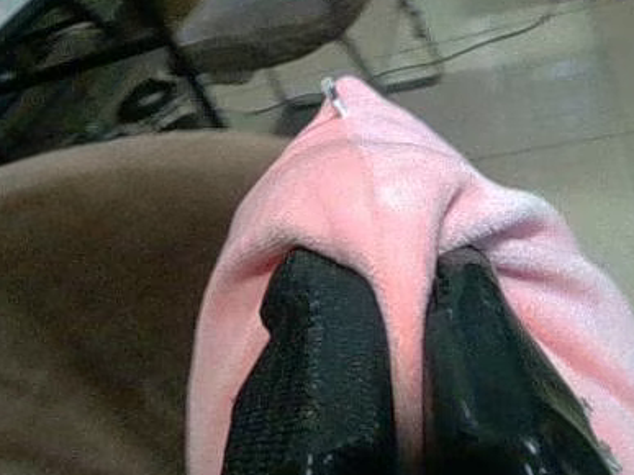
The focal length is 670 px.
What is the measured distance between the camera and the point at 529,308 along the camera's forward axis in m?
0.099

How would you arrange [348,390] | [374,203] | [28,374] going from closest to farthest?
[348,390] → [374,203] → [28,374]

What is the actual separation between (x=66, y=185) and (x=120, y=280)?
0.301 ft

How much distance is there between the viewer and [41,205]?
1.828 ft

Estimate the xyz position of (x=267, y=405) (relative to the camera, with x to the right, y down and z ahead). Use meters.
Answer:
(-0.005, 0.016, 0.065)

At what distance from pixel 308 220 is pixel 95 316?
1.709ft

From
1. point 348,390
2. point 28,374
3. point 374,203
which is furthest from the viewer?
point 28,374

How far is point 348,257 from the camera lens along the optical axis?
0.081 m

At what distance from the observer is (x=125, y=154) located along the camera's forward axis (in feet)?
1.907

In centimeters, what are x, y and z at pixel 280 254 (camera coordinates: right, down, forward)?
(-0.5, 0.2, 9.5)

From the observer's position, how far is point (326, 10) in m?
1.213

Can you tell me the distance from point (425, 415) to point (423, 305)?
0.042ft

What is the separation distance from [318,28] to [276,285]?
121.0cm

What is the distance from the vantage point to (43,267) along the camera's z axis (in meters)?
0.560

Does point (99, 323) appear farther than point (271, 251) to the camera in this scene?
Yes

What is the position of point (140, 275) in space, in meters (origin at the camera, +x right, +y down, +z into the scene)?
(-0.151, 0.032, 0.574)

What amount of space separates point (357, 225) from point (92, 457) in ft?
1.825

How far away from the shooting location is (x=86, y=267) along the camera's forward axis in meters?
0.566

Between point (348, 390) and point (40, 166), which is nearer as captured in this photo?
point (348, 390)

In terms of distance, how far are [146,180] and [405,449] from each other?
1.717ft

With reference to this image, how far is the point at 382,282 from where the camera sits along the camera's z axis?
76 millimetres

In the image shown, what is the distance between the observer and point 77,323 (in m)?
0.571

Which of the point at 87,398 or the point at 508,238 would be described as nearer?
the point at 508,238
